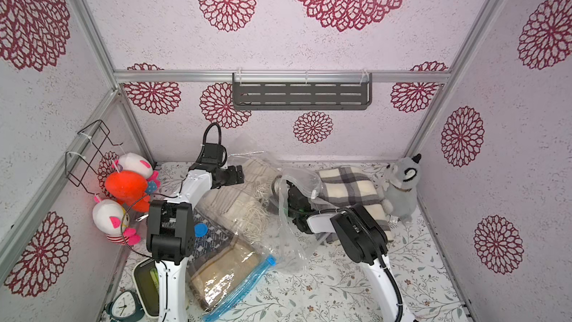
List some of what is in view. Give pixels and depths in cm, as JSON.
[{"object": "teal alarm clock", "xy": [127, 307], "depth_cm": 79.6}]
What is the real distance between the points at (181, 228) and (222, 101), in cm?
62.0
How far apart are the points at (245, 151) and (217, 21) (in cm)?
53.3
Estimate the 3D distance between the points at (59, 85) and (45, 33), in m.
0.123
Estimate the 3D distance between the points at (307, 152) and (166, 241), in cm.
82.9
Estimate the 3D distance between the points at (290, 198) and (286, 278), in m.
0.268
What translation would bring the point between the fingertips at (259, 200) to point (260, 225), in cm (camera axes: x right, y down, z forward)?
0.6, 8.9, -7.0
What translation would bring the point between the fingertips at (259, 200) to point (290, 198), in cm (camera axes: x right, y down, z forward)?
11.0, -1.3, -15.8
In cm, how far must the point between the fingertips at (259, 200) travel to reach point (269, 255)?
24.7
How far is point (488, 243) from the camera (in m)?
0.826
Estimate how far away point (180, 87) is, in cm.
99.2
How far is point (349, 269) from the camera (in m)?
0.917
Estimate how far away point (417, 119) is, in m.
1.112
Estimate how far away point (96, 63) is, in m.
0.882
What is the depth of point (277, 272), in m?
0.907
